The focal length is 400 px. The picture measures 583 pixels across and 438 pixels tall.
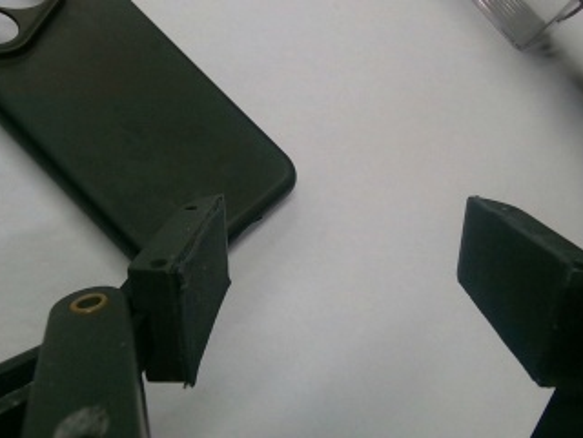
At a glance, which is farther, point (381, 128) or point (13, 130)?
point (381, 128)

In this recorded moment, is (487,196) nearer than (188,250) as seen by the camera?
No

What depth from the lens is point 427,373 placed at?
16.7cm

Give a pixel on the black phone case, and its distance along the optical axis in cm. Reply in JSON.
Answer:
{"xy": [102, 110], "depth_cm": 15.0}

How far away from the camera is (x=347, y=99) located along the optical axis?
0.224 meters

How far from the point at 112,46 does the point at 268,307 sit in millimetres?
124

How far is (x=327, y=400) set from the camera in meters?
0.146

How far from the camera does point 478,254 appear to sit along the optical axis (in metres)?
0.096

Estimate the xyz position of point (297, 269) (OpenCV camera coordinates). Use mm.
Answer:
(3, 21, 165)

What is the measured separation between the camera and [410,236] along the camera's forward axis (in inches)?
7.78

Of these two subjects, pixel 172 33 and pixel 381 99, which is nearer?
pixel 172 33

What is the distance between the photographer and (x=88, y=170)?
13.9cm

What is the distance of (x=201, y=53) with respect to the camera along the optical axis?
195 millimetres

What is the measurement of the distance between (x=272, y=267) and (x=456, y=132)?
16.5cm

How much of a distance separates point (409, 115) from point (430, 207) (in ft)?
0.207

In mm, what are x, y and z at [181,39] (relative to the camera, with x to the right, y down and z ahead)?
(-54, -88, 194)

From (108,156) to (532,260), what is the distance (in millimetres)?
135

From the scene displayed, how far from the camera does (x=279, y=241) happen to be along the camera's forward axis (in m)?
0.167
